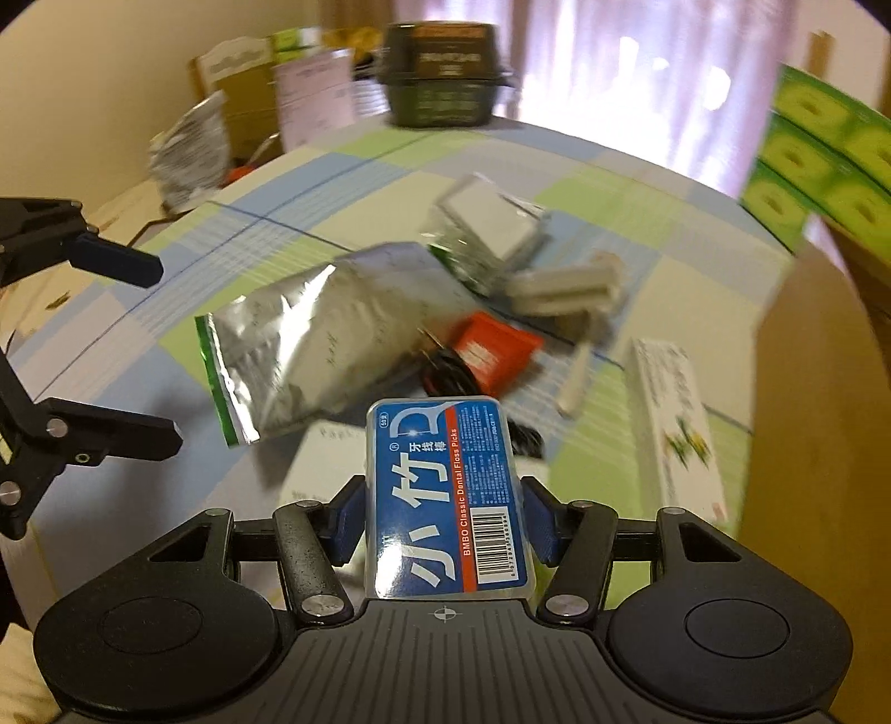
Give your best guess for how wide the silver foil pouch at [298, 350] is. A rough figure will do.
My estimate is 8 cm.
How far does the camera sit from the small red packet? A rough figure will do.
24 cm or so.
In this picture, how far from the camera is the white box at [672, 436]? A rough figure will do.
20 cm or so.
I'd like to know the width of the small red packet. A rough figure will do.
Close to 4 cm.
